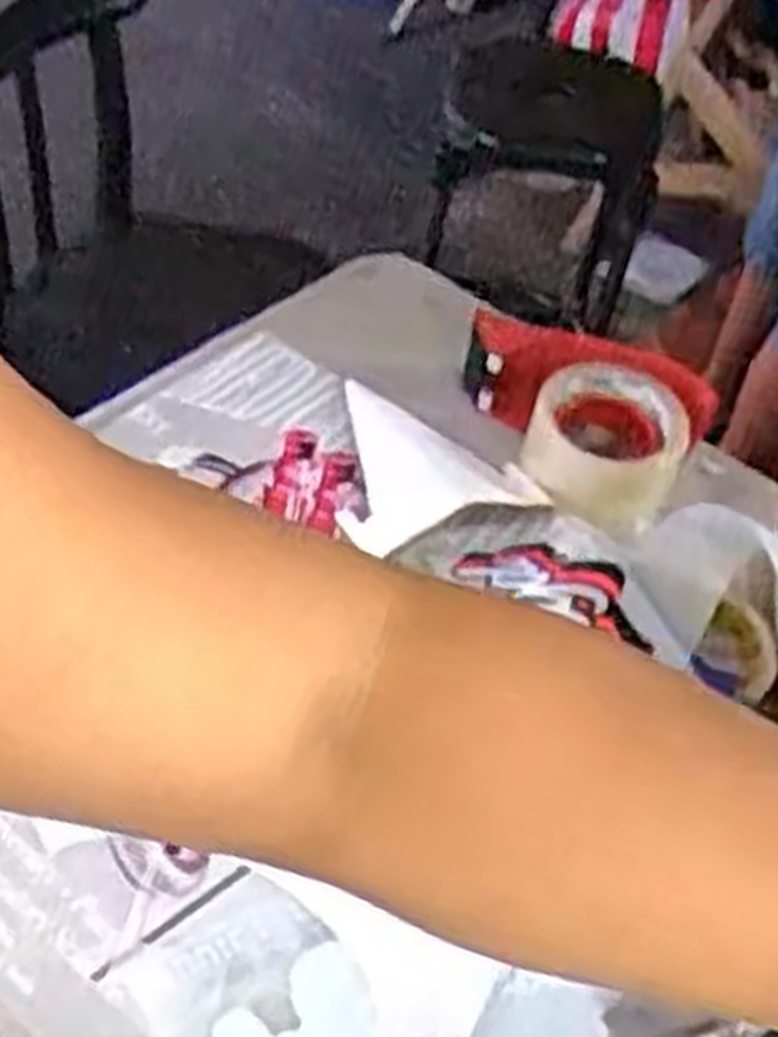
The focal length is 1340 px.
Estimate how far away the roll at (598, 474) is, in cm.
84.5
